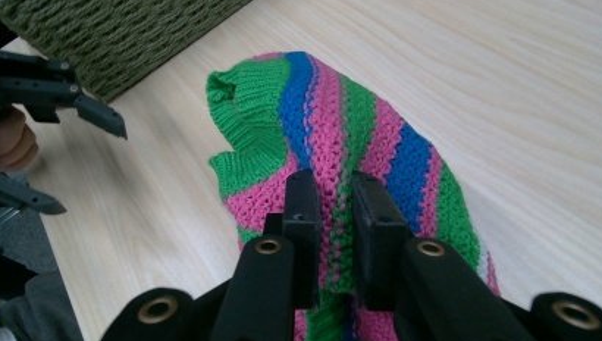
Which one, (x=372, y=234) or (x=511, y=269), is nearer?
(x=372, y=234)

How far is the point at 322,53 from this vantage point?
310 millimetres

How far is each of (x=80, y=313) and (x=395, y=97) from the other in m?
0.313

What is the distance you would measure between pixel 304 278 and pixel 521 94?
252mm

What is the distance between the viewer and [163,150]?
1.002 feet

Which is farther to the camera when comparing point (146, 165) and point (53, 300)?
point (53, 300)

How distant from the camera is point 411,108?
26.2 centimetres

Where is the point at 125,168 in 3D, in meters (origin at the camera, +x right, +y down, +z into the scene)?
(-0.171, -0.002, 0.307)

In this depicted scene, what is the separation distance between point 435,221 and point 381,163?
0.092ft

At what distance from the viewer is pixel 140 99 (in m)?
0.345

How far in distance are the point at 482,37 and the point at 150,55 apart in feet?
1.072

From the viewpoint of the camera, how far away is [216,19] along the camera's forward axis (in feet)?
1.185

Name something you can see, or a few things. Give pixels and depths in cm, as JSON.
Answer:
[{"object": "basket", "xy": [121, 30], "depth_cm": 31.1}, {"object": "knit cloth", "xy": [334, 134], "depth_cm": 10.6}]

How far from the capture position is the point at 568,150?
219 millimetres

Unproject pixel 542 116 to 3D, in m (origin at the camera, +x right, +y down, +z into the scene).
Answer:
(0.177, -0.039, 0.233)

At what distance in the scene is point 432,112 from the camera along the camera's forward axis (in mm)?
255

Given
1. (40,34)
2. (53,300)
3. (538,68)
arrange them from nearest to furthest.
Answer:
(538,68)
(40,34)
(53,300)

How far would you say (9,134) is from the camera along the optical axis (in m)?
0.254
